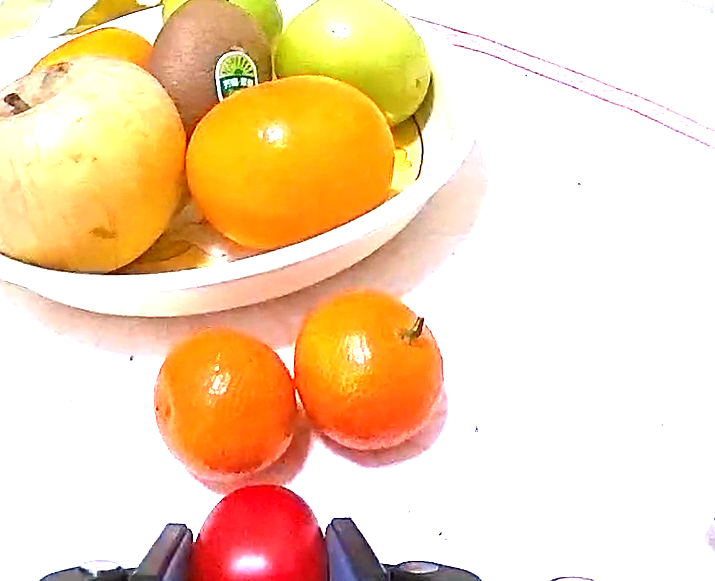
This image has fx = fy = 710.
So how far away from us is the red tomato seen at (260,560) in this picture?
129 millimeters
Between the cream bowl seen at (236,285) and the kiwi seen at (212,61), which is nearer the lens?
the cream bowl
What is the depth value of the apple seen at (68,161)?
171 millimeters
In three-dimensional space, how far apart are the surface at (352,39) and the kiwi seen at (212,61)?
48 millimeters
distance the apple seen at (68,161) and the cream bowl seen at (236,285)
55 millimeters
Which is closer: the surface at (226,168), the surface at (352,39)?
the surface at (226,168)
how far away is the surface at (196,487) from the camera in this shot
170 millimeters
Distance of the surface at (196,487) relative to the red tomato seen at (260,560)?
46 millimeters
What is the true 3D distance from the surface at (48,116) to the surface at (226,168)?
50 millimeters
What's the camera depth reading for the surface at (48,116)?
174 millimeters
